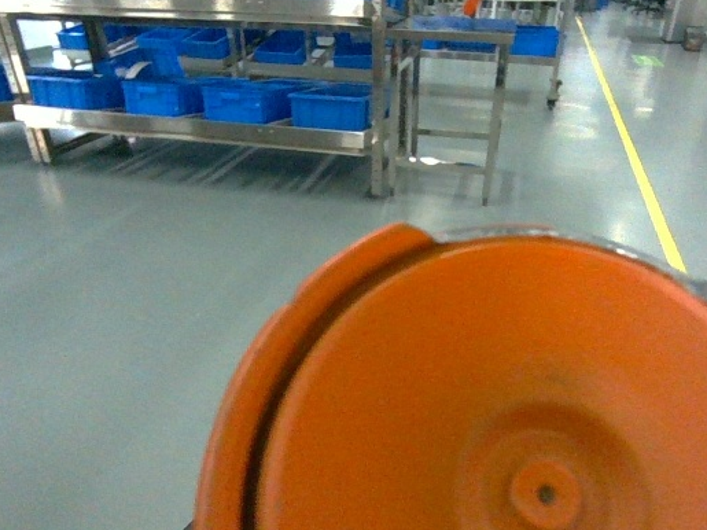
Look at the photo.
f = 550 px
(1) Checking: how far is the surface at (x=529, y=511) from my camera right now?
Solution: 0.077 meters.
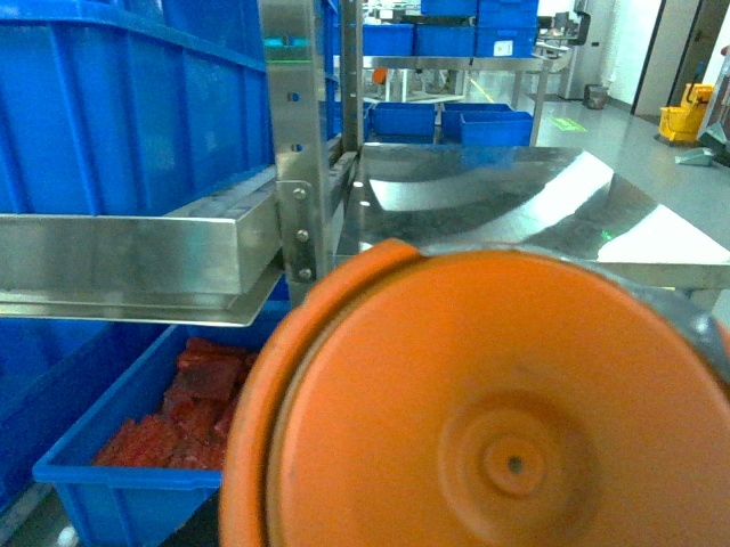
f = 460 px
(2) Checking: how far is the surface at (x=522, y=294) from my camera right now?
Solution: 0.091 meters.
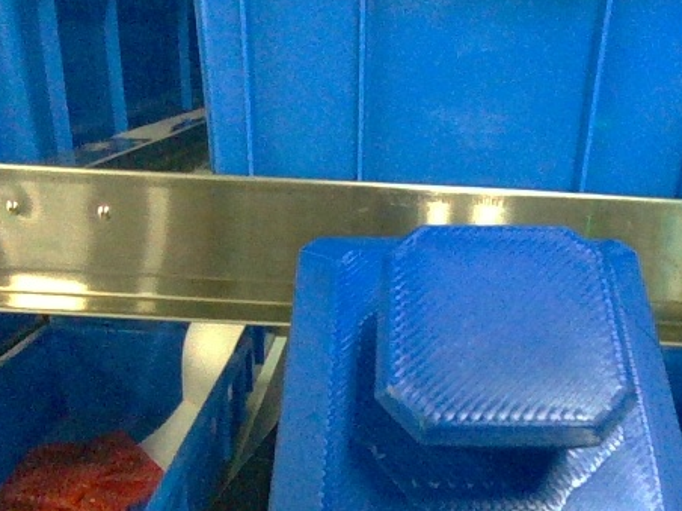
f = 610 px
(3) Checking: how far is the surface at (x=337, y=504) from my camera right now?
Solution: 0.060 meters.
